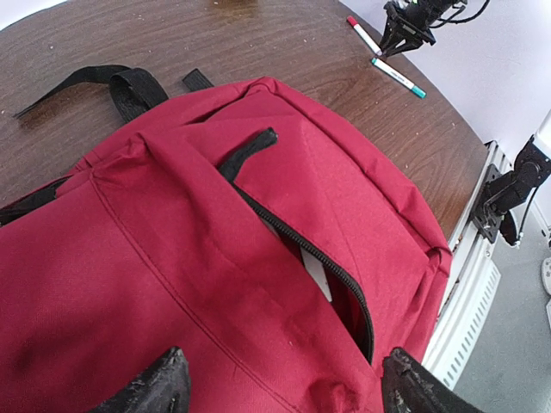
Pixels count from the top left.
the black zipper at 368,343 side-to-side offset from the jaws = 1.9 inches right
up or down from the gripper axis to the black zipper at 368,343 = down
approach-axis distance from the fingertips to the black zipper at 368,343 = 1.9 inches
